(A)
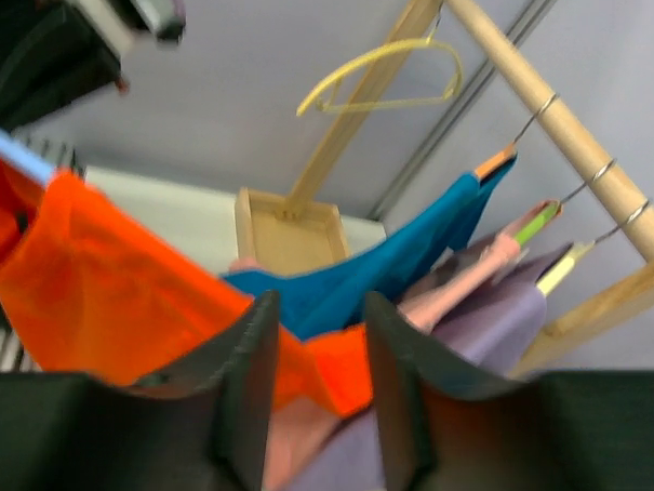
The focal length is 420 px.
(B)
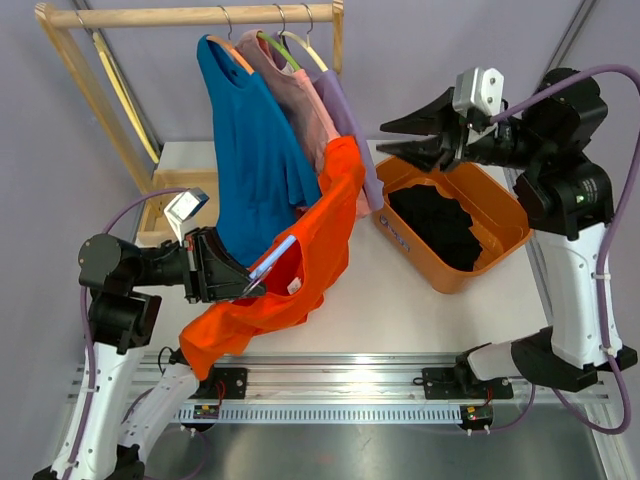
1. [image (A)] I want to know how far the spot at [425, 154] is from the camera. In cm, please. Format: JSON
{"result_cm": 99.7}
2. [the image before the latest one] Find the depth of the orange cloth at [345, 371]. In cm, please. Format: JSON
{"result_cm": 31.6}
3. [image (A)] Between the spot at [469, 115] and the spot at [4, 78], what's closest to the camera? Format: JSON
{"result": "spot at [4, 78]"}
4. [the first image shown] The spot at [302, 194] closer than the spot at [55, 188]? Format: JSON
{"result": false}
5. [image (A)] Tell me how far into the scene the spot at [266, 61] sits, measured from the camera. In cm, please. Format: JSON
{"result_cm": 77.0}
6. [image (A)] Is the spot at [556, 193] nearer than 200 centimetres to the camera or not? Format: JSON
{"result": true}
